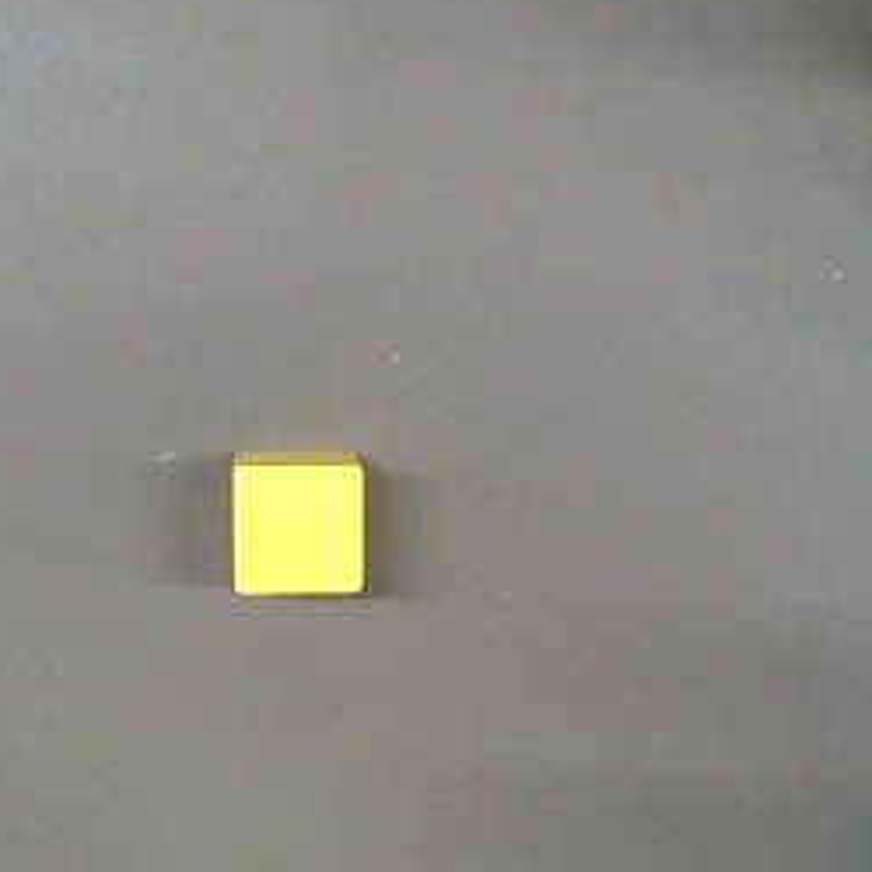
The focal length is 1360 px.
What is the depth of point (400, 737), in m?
0.580
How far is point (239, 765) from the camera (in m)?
0.583
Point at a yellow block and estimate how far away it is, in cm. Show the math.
Location: (295, 502)
Opposite edges: (297, 453), (297, 593)
Apparent size = 593 − 453 = 140 px
Physical size ≈ 5.3 cm
Depth = focal length × physical size ÷ apparent size = 1360 × 5.3 ÷ 140 = 51.5 cm
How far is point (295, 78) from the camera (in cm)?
54.5
